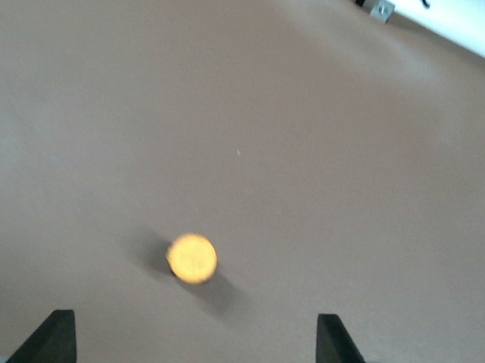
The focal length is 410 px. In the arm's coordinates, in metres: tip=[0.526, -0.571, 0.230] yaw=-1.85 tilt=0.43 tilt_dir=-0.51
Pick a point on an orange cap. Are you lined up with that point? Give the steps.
Orange cap: at (193, 257)
Going straight down, the gripper lands at: (187, 328)
Error right in the picture ≈ 0.003 m
Error up in the picture ≈ 0.055 m
Picture right, in the arm's axes = (cos(yaw), sin(yaw)) = (cos(-1.85), sin(-1.85)) = (-0.276, -0.961)
Picture up, in the arm's axes = (-sin(yaw), cos(yaw)) = (0.961, -0.276)
Move = error right * picture right + error up * picture up = 0.003 * (-0.276, -0.961) + 0.055 * (0.961, -0.276) = (0.052, -0.018) m
Target = tip + move = (0.526, -0.571) + (0.052, -0.018) = (0.578, -0.589) m
Distance to move = sqrt(0.052^2 + (-0.018)^2) = 0.055 m
Lined up (within 0.02 m)? 0.055 >= 0.02, so no
